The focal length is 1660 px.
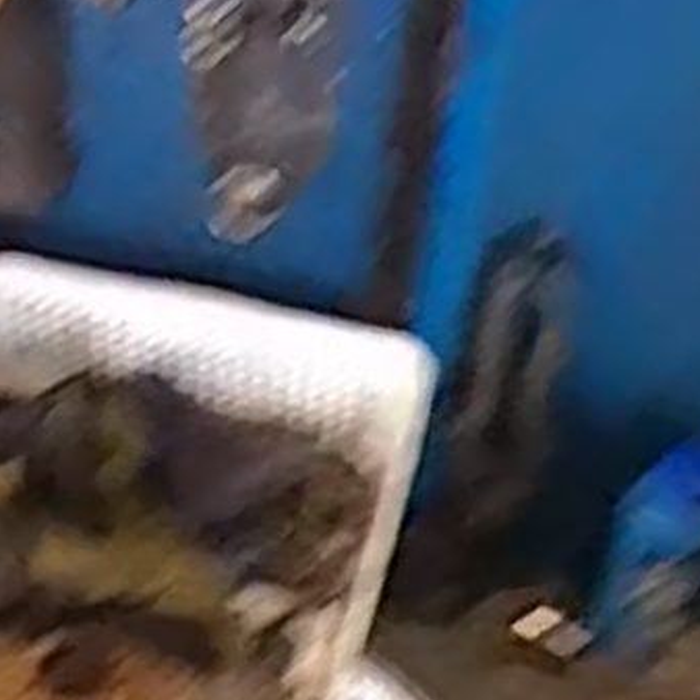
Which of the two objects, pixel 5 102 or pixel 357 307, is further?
pixel 357 307

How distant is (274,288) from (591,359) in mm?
160

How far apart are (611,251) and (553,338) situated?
0.054 metres

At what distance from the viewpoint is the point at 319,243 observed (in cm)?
80.8

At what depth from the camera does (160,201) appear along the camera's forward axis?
2.705 feet

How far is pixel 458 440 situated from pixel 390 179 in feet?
0.520

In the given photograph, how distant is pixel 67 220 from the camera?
83.2cm

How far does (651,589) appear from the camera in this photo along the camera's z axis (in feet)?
2.811

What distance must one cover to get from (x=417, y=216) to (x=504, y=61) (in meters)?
0.089

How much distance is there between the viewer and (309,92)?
768 mm

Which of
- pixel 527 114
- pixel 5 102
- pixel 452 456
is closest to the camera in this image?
pixel 5 102

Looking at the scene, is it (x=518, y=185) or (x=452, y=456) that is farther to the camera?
(x=452, y=456)

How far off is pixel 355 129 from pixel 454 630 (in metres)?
0.297

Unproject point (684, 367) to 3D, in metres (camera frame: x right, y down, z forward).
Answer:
(0.163, 0.009, 0.819)

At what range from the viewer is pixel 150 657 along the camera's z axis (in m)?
0.713

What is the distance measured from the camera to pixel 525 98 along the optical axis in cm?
75.9

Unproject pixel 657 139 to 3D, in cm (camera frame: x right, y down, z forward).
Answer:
(13.8, -9.5, 76.1)

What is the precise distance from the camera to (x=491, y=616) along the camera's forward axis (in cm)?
91.0

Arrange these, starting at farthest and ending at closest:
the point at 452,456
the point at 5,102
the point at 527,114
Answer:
1. the point at 452,456
2. the point at 527,114
3. the point at 5,102

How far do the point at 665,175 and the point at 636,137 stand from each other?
23 mm

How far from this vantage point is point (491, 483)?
87.7cm

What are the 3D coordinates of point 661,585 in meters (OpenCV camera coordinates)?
(0.159, 0.120, 0.853)

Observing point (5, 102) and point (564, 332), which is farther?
point (564, 332)
